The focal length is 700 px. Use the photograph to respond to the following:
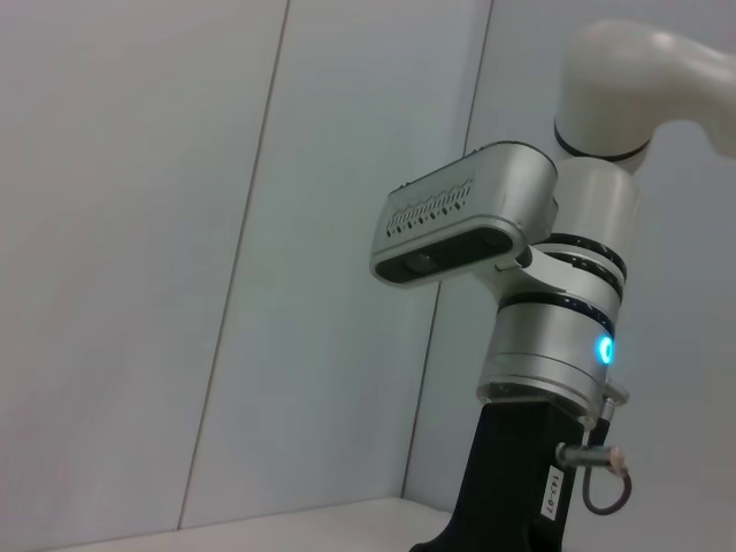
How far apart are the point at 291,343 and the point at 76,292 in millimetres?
246

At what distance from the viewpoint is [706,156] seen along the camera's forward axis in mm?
780

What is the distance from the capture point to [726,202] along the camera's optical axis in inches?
30.03

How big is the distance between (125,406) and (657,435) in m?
0.55

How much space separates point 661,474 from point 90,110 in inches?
26.04

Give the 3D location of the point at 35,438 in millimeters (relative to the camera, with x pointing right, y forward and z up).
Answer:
(-222, 484, -109)

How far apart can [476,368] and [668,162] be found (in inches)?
12.99

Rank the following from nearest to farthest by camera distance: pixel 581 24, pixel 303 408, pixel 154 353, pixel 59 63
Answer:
pixel 59 63
pixel 154 353
pixel 303 408
pixel 581 24

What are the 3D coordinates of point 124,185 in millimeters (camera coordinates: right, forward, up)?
(-175, 523, 70)

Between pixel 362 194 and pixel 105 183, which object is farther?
pixel 362 194

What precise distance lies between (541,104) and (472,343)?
317 millimetres

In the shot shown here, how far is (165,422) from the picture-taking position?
1.884ft

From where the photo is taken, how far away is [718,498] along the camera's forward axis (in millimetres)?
726

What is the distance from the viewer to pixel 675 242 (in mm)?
785

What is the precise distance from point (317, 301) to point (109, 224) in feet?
0.86

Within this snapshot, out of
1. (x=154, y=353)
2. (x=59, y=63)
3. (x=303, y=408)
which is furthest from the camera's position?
(x=303, y=408)

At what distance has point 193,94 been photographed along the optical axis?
57.0 cm

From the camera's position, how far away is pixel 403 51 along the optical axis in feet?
2.67

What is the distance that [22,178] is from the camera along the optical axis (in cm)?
46.0

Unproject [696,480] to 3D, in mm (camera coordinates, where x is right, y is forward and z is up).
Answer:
(351, 739, -210)

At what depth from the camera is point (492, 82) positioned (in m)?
0.94

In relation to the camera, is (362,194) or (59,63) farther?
(362,194)

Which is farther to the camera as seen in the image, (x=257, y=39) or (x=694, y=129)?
(x=694, y=129)
